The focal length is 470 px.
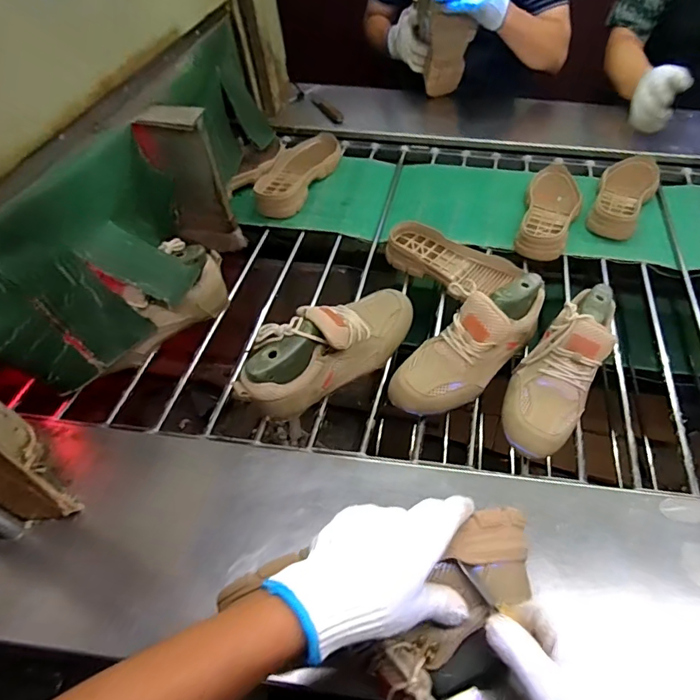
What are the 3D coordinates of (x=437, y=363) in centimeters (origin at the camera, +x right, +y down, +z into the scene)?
(11.8, 2.0, 60.2)

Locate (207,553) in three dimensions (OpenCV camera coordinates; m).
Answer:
(-0.146, 0.219, 0.511)

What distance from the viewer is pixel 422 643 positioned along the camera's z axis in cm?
37.0

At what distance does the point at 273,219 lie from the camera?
3.014 ft

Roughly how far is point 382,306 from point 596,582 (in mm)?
441

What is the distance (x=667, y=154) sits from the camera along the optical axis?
3.132 feet

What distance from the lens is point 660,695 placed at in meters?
0.36

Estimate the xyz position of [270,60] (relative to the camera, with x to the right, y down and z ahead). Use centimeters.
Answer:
(-15.9, -62.3, 111.0)

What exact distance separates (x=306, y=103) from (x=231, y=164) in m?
0.32

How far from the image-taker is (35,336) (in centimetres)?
61.8

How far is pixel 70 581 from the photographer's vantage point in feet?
1.69

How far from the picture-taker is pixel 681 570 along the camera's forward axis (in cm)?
42.9

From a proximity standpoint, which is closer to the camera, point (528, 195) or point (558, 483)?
point (558, 483)

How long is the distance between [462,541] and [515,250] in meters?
0.60

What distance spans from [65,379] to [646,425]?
1.04 m

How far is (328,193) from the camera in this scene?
3.232 ft

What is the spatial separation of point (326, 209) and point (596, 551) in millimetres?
758

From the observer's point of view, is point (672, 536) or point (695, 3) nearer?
point (672, 536)

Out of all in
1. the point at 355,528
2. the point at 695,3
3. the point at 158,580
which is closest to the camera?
the point at 355,528

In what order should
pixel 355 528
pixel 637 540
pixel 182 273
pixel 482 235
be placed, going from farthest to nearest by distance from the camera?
pixel 482 235
pixel 182 273
pixel 637 540
pixel 355 528

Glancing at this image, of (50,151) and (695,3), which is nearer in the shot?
(50,151)

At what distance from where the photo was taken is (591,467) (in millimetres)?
944

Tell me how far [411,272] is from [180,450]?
45.8 centimetres
